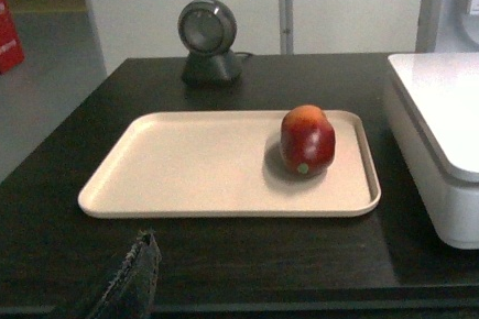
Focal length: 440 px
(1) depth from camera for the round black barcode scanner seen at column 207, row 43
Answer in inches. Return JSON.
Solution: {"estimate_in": 28.0}
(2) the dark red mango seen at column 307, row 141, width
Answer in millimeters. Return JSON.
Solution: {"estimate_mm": 59}
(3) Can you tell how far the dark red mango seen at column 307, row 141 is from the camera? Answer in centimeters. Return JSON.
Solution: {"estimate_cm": 45.7}
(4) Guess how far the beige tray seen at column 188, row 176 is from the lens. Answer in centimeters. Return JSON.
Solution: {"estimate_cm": 49.0}
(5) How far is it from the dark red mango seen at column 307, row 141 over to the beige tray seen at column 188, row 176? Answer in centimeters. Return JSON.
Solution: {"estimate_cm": 14.1}
